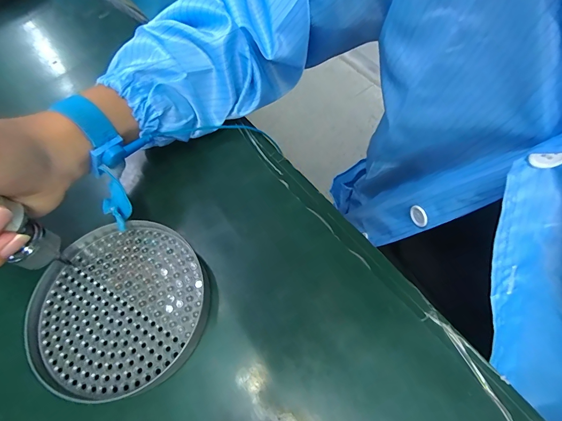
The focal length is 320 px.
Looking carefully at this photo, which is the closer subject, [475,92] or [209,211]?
[475,92]

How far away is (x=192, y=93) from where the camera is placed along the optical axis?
0.24 meters

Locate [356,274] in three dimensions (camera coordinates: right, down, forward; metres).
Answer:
(0.055, 0.047, 0.231)

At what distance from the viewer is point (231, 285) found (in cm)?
23.0

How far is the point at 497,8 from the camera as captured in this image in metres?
0.18

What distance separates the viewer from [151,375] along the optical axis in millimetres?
197

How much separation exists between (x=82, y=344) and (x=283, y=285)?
137mm

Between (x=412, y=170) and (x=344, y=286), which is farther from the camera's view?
(x=412, y=170)

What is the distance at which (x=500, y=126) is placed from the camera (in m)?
0.20

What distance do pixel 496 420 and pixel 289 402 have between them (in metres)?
0.12

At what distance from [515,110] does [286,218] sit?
6.38 inches

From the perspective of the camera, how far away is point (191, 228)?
255 mm

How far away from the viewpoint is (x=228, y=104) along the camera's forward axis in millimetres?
274

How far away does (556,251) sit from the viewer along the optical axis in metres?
0.23

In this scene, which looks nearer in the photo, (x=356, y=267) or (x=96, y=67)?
(x=356, y=267)

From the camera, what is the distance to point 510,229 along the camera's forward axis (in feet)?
0.71

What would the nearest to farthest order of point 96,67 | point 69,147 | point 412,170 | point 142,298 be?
point 69,147 → point 142,298 → point 412,170 → point 96,67

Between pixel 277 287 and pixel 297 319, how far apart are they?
0.086ft

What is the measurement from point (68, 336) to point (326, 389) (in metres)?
0.17

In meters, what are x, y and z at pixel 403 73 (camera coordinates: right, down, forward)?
(0.092, -0.102, 0.239)

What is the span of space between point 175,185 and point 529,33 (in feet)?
0.85

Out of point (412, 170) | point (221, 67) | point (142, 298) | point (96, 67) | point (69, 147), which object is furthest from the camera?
point (96, 67)

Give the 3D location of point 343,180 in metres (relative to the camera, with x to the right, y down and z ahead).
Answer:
(0.107, -0.050, 0.544)
